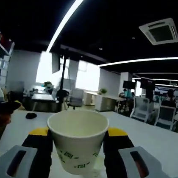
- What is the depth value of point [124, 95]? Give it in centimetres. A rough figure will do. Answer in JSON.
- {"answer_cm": 383}
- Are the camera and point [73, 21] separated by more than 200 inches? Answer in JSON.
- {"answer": false}
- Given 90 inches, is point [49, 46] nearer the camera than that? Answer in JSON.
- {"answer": false}
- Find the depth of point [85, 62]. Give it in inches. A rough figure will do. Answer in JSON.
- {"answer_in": 229}
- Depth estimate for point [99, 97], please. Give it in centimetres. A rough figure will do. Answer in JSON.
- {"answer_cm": 423}
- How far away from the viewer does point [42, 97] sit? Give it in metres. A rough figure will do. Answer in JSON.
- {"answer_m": 0.88}
